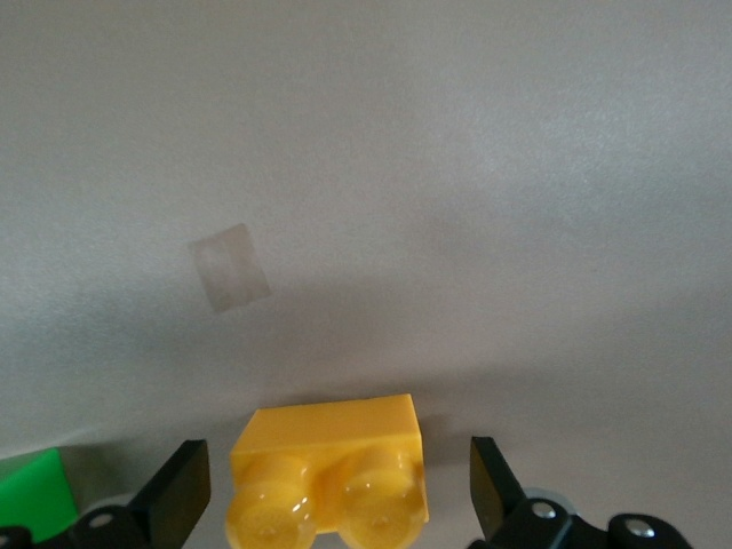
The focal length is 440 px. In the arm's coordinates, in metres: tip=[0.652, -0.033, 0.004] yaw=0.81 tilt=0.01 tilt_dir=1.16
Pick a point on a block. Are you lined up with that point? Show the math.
Block: pixel (333, 452)
Going straight down, the gripper lands at: (341, 447)
Offset right in the picture ≈ -0.002 m
Offset up in the picture ≈ 0.008 m
Picture right, in the arm's axes = (cos(yaw), sin(yaw)) = (cos(0.81), sin(0.81)) = (0.689, 0.724)
Picture up, in the arm's axes = (-sin(yaw), cos(yaw)) = (-0.724, 0.689)
Move = offset right · picture right + offset up · picture up = -0.002 · (0.689, 0.724) + 0.008 · (-0.724, 0.689) = (-0.007, 0.004) m
Target = tip + move = (0.652, -0.033) + (-0.007, 0.004) = (0.645, -0.029) m
Length of the move = √((-0.007)² + 0.004²) = 0.008 m
Lined up (within 0.02 m)? 0.008 < 0.02, so yes
